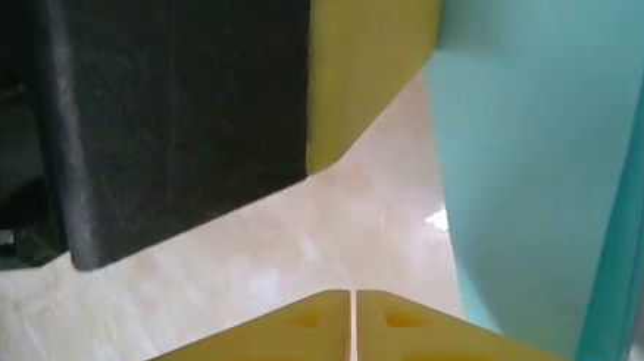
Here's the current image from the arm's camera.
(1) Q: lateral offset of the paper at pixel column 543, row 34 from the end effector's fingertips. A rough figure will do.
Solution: 3 cm right
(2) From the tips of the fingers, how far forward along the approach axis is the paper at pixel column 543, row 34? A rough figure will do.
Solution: 2 cm
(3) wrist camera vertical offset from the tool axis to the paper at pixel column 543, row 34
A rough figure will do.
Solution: 4 cm up
